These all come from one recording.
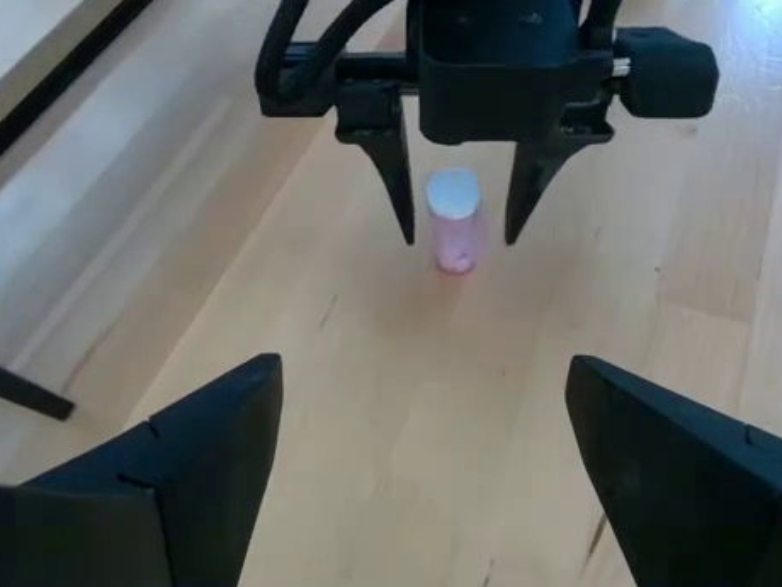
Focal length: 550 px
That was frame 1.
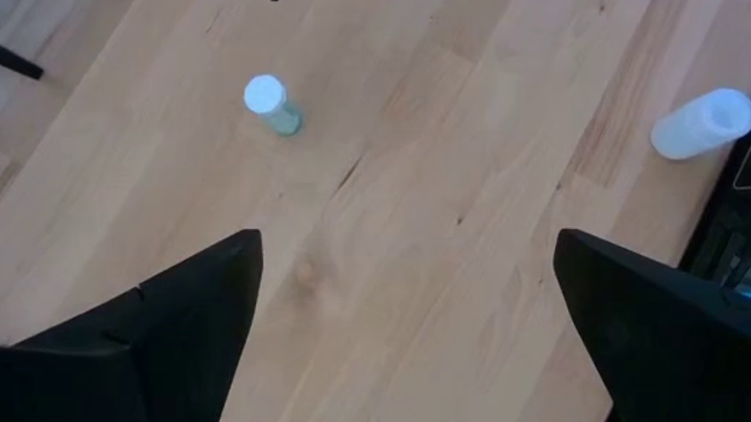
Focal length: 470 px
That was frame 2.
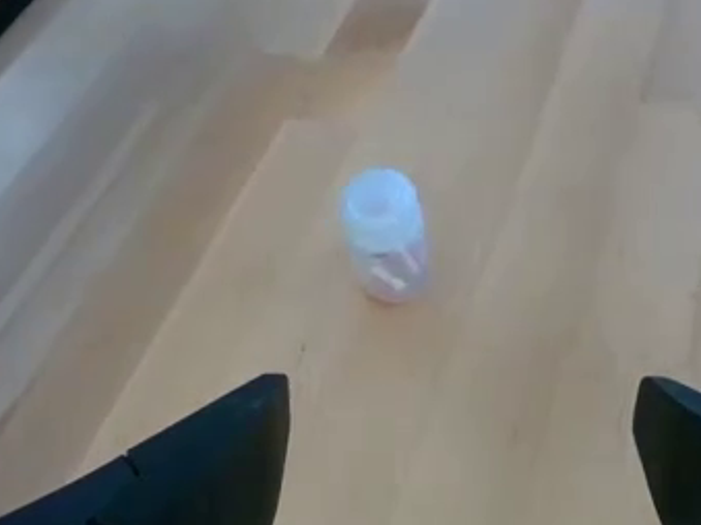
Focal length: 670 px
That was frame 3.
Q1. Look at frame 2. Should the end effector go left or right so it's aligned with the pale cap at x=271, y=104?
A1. My answer: left.

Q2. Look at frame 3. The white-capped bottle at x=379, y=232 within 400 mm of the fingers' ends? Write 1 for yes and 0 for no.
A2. 1

